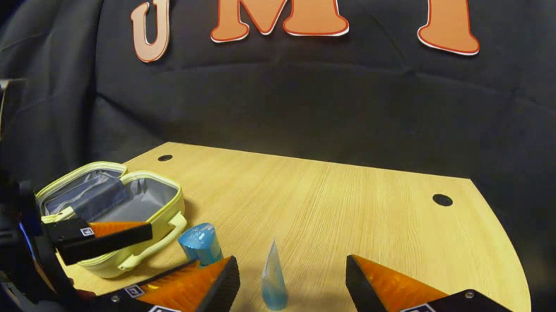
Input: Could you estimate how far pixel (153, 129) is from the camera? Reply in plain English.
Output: From the look of it, pixel (153, 129) is 79.1 cm from the camera.
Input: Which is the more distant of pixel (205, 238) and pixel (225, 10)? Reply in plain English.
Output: For pixel (205, 238) versus pixel (225, 10), the deeper object is pixel (225, 10).
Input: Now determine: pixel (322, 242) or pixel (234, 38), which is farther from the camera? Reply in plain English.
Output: Between pixel (322, 242) and pixel (234, 38), the more distant from the lens is pixel (234, 38).
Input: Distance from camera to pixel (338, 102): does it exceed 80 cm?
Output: no
